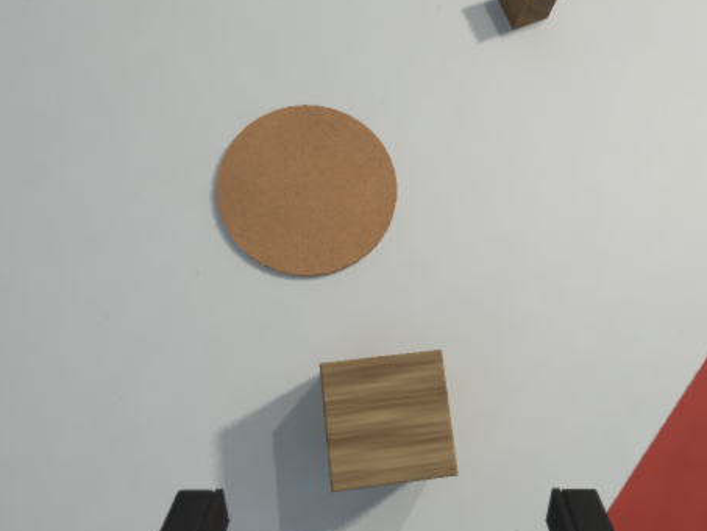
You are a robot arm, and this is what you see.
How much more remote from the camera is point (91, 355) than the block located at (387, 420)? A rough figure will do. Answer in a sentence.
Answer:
Subtracting the depth of the block located at (387, 420) from that of point (91, 355) gives 6cm.
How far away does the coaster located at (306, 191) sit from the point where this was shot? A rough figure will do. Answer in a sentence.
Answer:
In camera coordinates, the coaster located at (306, 191) has a depth of 31cm.
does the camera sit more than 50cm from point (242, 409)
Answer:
No.
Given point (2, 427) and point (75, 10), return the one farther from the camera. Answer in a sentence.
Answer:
Between point (75, 10) and point (2, 427), the one that lies farther from the camera is point (75, 10).
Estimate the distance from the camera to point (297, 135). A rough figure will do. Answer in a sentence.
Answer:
Relative to the camera, point (297, 135) sits at a depth of 32cm.
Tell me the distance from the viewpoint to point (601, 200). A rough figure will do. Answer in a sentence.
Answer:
The camera's distance to point (601, 200) comes out to 32cm.
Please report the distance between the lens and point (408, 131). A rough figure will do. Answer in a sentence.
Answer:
The camera sees point (408, 131) at a depth of 33cm.
